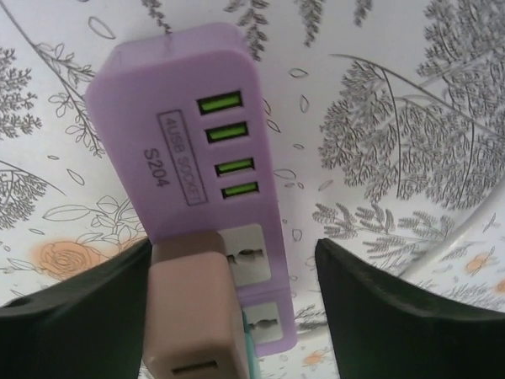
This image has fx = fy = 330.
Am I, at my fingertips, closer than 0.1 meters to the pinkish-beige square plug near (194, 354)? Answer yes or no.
yes
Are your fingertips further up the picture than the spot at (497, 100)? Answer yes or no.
no
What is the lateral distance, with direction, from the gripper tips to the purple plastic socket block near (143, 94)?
left 25 millimeters
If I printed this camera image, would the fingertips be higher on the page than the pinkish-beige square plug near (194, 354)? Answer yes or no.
yes
